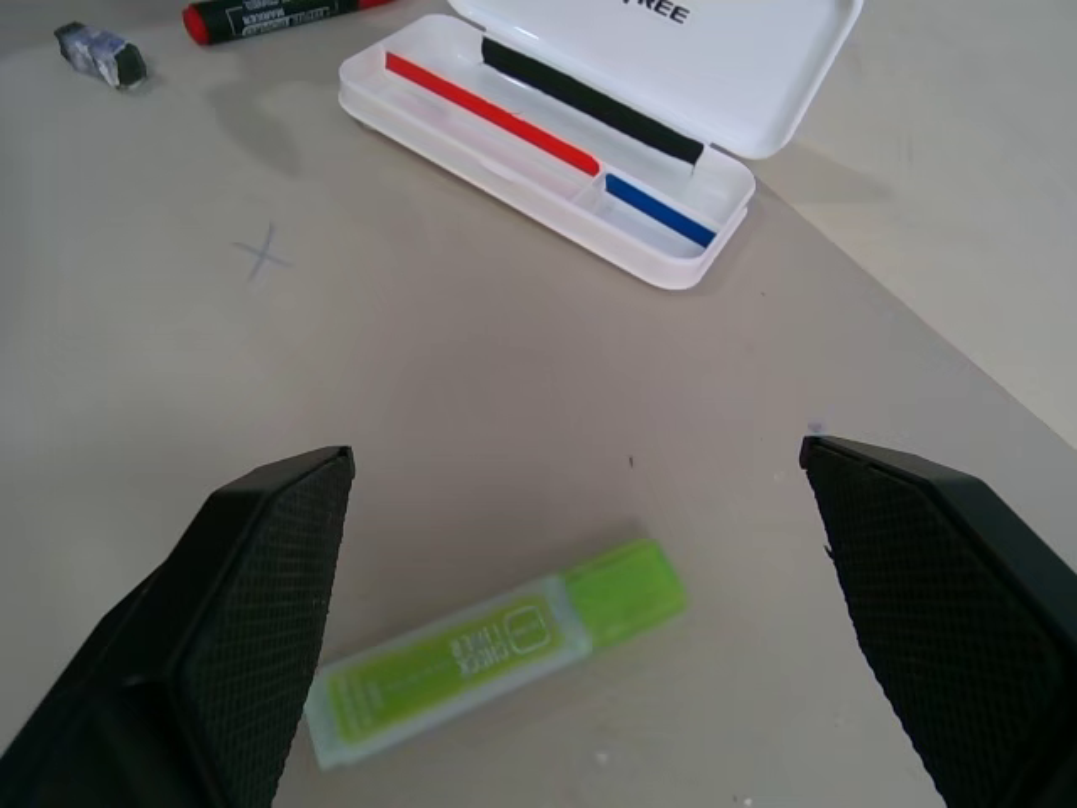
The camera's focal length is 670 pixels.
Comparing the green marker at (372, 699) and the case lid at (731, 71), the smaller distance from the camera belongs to the green marker.
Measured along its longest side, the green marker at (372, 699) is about 11.2 cm.
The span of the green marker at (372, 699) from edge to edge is 2.5 cm.
